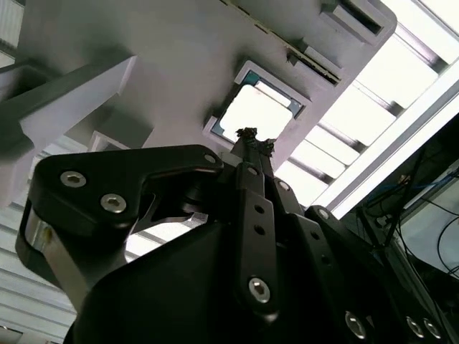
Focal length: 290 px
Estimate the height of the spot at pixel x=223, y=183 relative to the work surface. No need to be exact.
around 0.13 m

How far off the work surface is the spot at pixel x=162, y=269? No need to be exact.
around 0.17 m

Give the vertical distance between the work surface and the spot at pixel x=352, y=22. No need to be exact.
around 0.03 m

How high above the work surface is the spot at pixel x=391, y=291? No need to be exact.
around 0.16 m

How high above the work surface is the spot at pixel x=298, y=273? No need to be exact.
around 0.16 m

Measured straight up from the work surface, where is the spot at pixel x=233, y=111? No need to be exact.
around 0.02 m

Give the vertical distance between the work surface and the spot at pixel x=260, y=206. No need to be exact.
around 0.14 m

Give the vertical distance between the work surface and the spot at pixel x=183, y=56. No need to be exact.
around 0.00 m

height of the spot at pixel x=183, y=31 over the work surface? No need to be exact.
around 0.00 m

